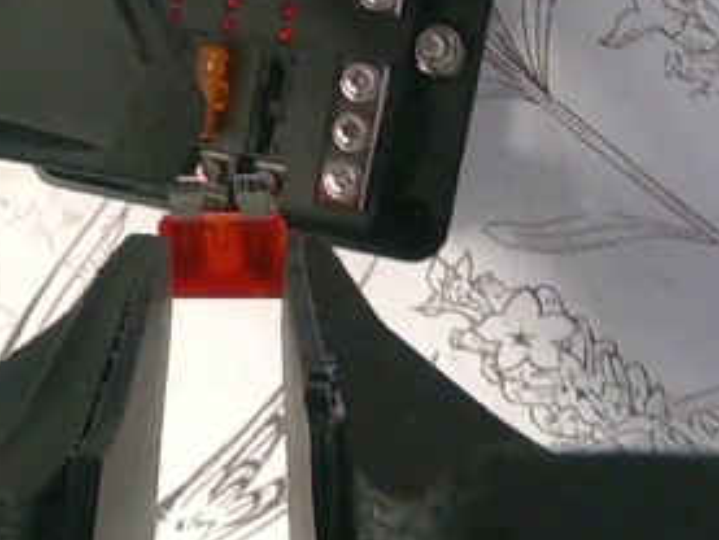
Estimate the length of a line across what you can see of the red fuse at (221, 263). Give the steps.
True span ≈ 1.3 cm
Edges: (221, 214), (221, 297)
Apparent span = 297 - 214 = 83 px
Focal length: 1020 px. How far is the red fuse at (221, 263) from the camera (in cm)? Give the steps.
Depth = focal length × true span / apparent span = 1020 × 1.3 / 83 = 16.0 cm
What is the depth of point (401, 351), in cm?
9.9
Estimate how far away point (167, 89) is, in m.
0.126
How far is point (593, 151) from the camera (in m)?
0.222
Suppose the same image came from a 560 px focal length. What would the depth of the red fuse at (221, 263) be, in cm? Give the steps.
Depth = focal length × true span / apparent span = 560 × 1.3 / 83 = 8.8 cm
